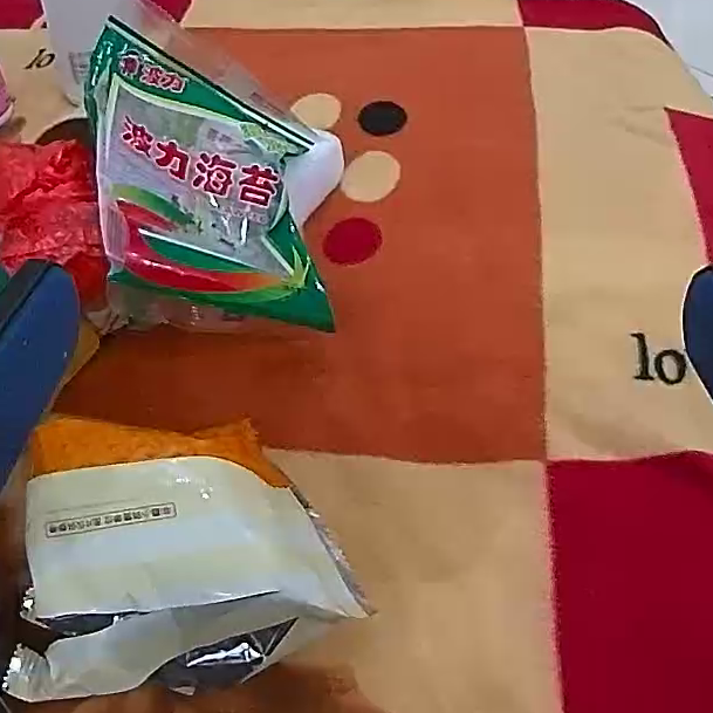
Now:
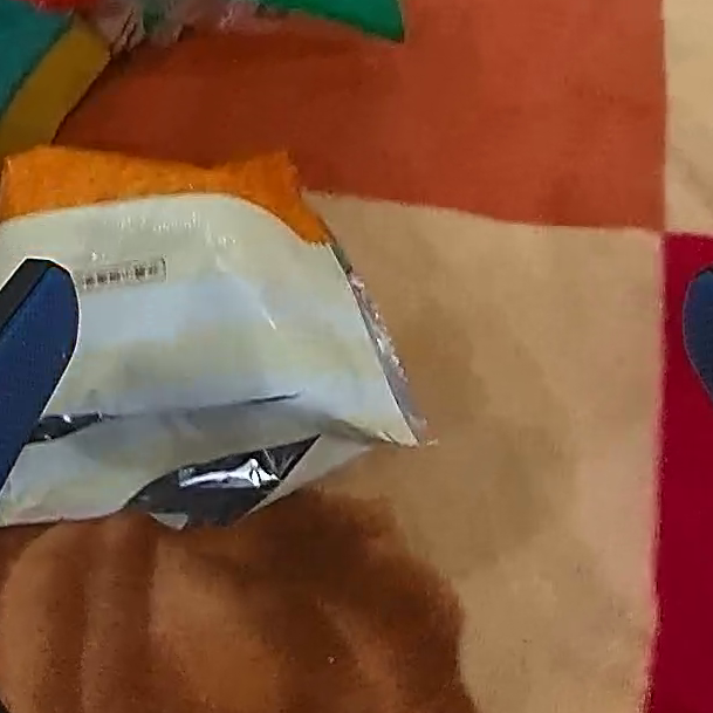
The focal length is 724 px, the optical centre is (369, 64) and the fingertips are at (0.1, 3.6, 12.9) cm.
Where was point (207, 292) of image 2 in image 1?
[203, 524]
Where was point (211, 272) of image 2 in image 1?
[206, 510]
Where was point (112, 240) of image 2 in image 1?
[130, 490]
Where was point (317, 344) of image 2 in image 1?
[288, 555]
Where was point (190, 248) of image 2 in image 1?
[189, 494]
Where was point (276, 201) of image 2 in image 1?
[247, 458]
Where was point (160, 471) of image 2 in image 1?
[173, 654]
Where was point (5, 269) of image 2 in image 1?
[42, 512]
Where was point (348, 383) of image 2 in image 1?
[313, 580]
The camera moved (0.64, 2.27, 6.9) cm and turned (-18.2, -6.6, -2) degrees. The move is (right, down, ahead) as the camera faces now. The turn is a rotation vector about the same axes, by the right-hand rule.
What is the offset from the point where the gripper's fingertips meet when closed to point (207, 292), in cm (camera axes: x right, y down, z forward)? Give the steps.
Same point in image 1: (203, 524)
Lens distortion: too large to triangulate
Estimated depth ≈ 14.8 cm
Right of the camera ≈ -3.5 cm
Down from the camera ≈ 4.9 cm
Offset = (right, down, depth) - fingertips = (-3.5, 4.9, 14.8) - (0.1, 3.6, 12.9) = (-3.6, 1.3, 1.9) cm
Would the fingertips close on that exact spot? maybe
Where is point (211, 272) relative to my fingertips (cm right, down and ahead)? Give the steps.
Same point in image 1: (206, 510)
Lens distortion: too large to triangulate
Estimated depth ≈ 15.2 cm
Right of the camera ≈ -3.5 cm
Down from the camera ≈ 4.6 cm
Offset = (right, down, depth) - fingertips = (-3.5, 4.6, 15.2) - (0.1, 3.6, 12.9) = (-3.6, 1.0, 2.3) cm
Would the fingertips close on that exact spot? no
